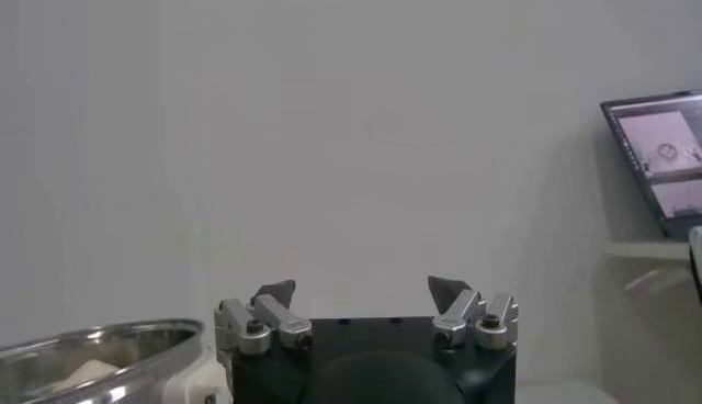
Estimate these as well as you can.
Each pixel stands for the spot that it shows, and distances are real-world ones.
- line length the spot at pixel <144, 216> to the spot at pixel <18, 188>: 10 inches
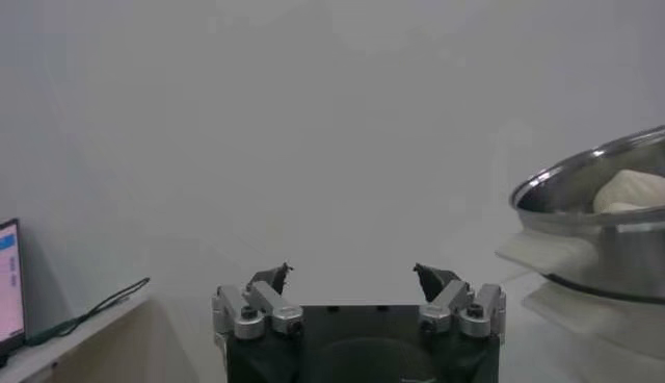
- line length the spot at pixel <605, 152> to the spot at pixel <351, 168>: 15 inches
